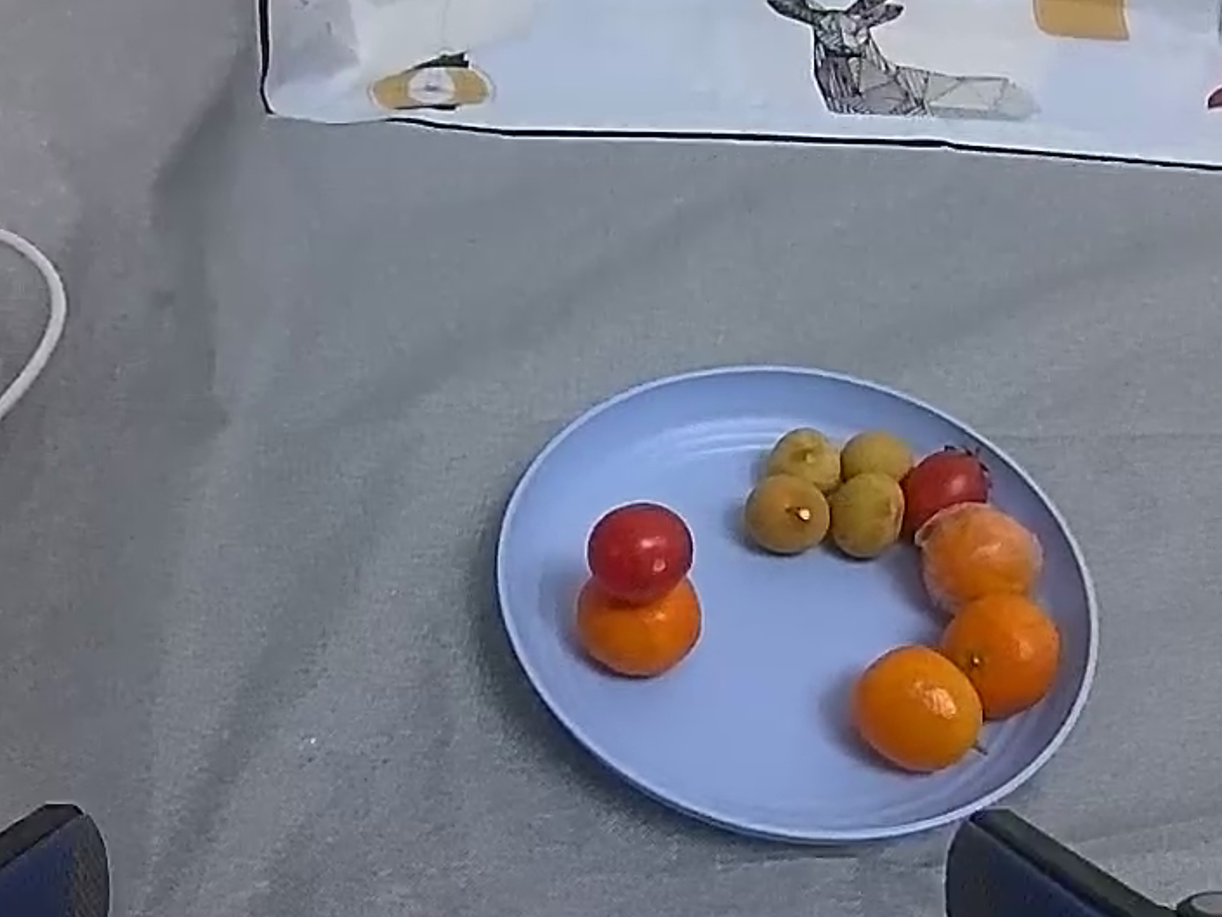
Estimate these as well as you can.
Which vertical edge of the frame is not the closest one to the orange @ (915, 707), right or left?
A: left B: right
A

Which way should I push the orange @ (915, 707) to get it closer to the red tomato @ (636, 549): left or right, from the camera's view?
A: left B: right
A

